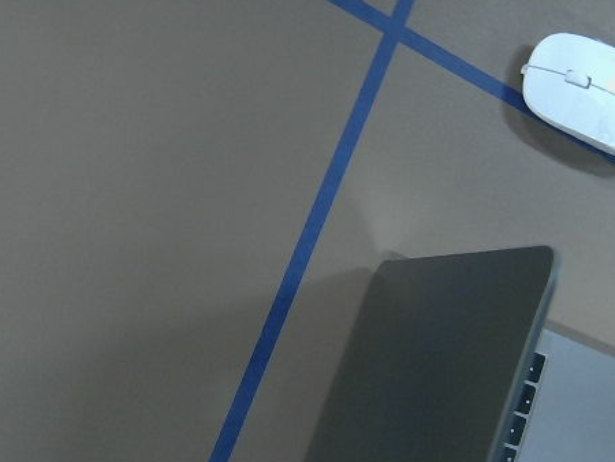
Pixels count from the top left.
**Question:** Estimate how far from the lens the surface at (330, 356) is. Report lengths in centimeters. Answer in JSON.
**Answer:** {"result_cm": 34.5}

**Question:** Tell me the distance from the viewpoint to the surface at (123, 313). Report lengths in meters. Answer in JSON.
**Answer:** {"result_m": 0.309}

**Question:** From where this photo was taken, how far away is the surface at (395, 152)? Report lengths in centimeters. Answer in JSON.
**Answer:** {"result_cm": 35.6}

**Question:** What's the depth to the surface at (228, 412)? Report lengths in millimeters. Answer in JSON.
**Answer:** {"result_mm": 328}

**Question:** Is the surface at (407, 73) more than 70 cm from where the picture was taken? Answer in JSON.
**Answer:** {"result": false}

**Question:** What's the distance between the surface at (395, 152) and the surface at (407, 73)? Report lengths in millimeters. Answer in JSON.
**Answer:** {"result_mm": 46}

